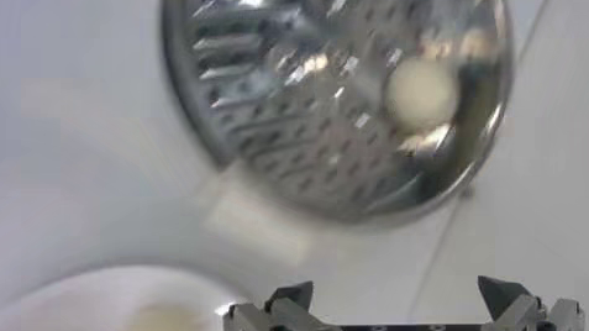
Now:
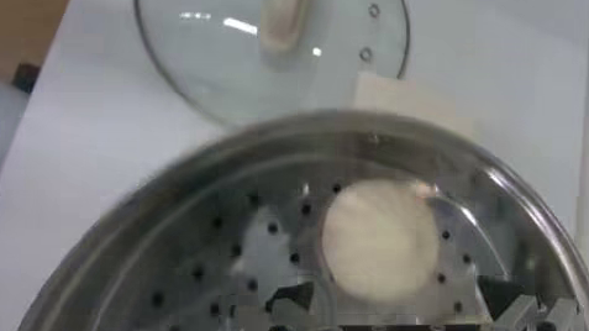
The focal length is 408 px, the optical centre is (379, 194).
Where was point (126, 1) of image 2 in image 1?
out of view
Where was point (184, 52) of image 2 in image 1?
out of view
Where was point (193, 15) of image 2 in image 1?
out of view
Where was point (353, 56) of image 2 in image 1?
out of view
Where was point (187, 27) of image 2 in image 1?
out of view
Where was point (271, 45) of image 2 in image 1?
out of view
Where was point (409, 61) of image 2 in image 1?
out of view
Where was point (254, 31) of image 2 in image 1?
out of view
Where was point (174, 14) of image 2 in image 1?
out of view
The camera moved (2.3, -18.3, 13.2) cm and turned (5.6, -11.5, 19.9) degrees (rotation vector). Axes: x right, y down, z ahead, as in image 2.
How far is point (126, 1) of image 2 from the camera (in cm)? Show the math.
Same point in image 1: out of view, so can't triangulate
Estimated depth ≈ 39.4 cm
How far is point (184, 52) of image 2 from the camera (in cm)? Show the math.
Same point in image 1: out of view, so can't triangulate
Estimated depth ≈ 40.1 cm
